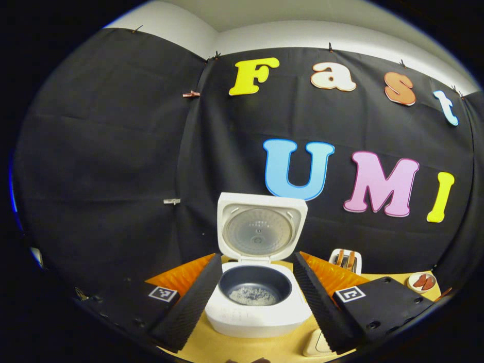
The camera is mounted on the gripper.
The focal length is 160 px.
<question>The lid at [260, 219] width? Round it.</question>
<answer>I'd say 9 inches.</answer>
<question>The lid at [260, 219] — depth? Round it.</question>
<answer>It's roughly 17 inches from the lens.</answer>
